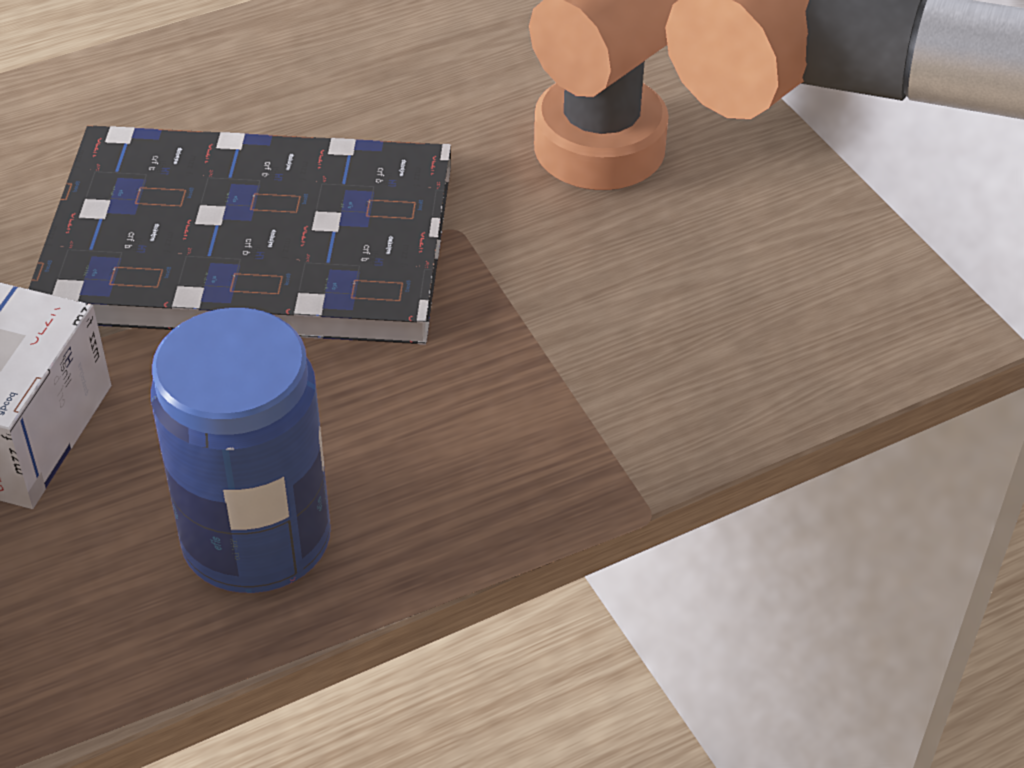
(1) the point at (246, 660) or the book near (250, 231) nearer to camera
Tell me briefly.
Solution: The closer one is the point at (246, 660).
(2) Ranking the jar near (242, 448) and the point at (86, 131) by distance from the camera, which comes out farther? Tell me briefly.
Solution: The point at (86, 131) is further away.
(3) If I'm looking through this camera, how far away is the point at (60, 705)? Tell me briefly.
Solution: It's 88.9 centimetres away.
